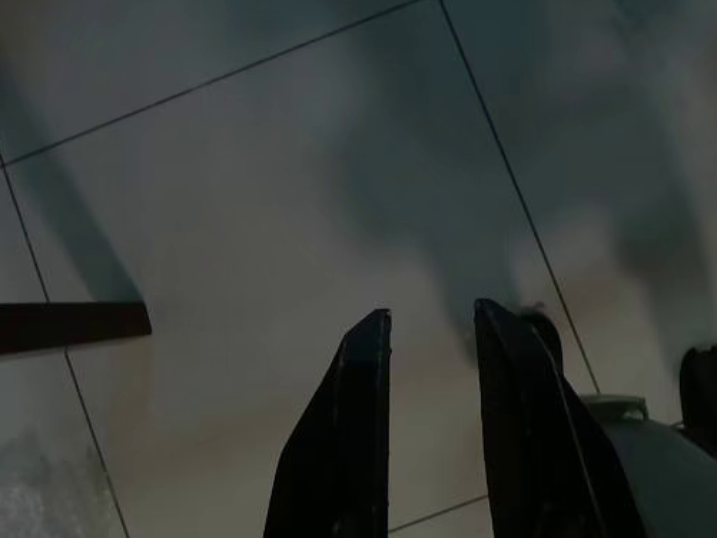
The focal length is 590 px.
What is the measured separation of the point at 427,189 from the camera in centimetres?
68.1

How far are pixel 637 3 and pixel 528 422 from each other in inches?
29.58

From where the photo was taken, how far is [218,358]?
0.706 meters

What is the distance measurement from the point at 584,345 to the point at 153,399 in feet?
1.681

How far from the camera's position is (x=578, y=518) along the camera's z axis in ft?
0.211

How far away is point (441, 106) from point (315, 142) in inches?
6.24

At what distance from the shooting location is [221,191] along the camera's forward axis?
2.352 feet

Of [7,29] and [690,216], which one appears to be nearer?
[690,216]

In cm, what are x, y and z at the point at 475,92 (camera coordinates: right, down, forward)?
(14.1, -21.3, 68.2)

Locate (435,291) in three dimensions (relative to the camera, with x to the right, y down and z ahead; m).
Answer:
(0.090, 0.025, 0.672)

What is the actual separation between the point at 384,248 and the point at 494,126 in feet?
0.641

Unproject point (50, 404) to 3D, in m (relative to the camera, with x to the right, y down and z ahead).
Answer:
(-0.375, 0.165, 0.726)

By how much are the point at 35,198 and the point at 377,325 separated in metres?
0.767

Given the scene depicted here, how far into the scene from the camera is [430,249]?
676 millimetres

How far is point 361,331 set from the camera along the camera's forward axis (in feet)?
0.316

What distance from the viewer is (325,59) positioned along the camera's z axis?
70.9cm

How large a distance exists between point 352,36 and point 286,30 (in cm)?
8.4

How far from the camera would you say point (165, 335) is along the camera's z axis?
71.3cm

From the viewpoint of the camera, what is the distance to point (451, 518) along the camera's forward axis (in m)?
0.662

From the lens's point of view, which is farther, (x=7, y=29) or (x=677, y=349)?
(x=7, y=29)
